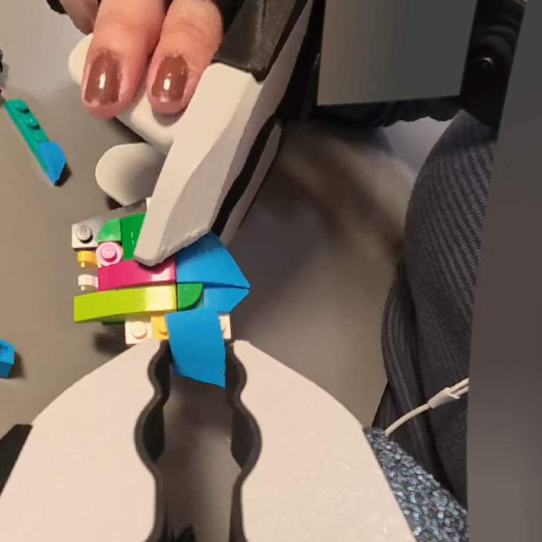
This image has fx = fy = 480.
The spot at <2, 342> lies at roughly 13.0 centimeters from the camera.
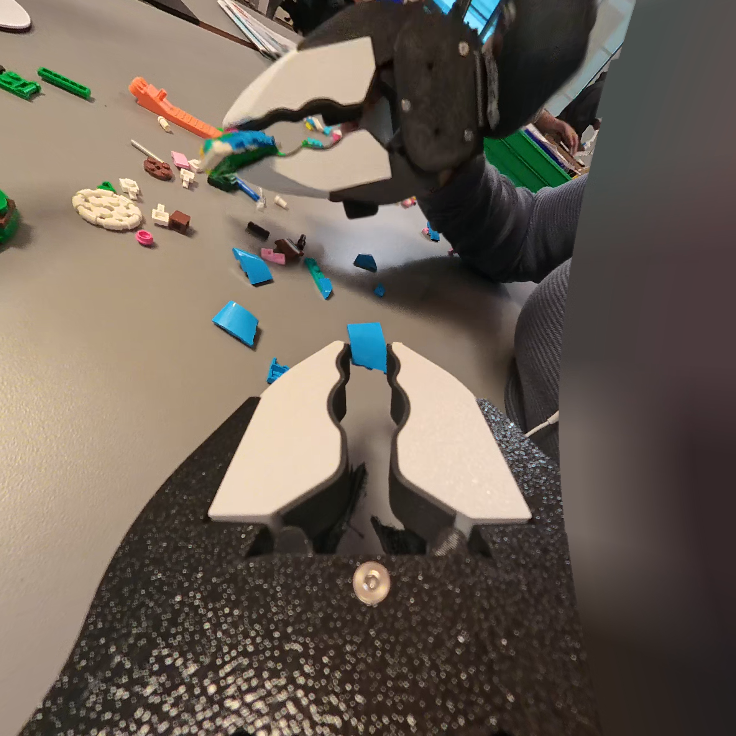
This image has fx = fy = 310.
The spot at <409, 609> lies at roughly 4.7 centimeters from the camera.
